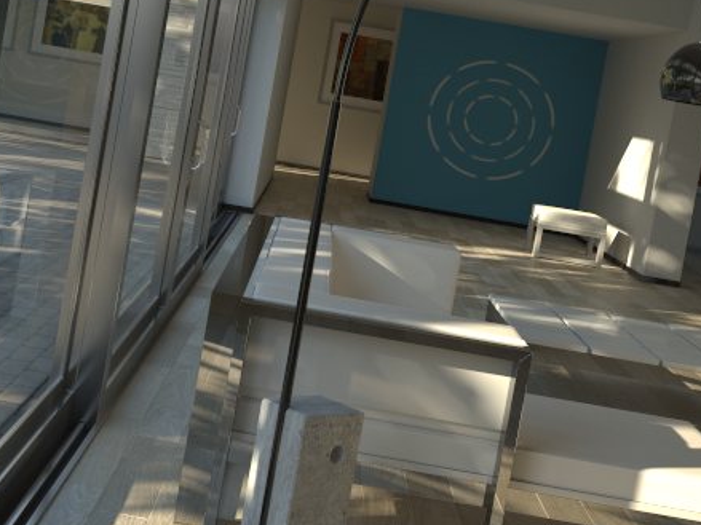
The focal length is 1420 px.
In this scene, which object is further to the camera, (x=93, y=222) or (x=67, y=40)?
(x=93, y=222)

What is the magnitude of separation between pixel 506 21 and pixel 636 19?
3.07 meters

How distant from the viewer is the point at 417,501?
4.52 m

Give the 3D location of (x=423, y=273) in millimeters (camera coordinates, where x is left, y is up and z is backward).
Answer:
(-298, -43, -5812)

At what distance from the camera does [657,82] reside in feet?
42.6

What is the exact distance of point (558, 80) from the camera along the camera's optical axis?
15589 mm

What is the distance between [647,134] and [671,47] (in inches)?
34.1

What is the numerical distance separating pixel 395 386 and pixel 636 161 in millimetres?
9900

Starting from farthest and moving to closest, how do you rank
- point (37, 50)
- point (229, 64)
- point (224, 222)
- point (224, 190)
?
point (224, 190) > point (224, 222) > point (229, 64) > point (37, 50)

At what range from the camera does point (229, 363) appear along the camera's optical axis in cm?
382

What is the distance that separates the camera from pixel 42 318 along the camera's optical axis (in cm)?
405

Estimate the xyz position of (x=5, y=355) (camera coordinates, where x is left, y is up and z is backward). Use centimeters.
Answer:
(88, -24, -361)

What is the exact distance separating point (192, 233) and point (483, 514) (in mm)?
3663

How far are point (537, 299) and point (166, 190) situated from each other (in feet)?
14.8

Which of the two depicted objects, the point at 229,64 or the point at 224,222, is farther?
the point at 224,222

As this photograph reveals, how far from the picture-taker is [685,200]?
485 inches

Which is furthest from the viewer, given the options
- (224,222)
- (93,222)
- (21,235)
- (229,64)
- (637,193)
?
(637,193)

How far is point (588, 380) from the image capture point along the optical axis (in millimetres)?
7178

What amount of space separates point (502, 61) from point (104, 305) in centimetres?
1145

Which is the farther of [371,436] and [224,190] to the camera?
[224,190]

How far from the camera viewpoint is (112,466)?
169 inches

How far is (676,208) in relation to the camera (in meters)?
12.3

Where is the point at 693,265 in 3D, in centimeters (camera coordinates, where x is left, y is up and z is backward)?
(-355, -2, -1492)
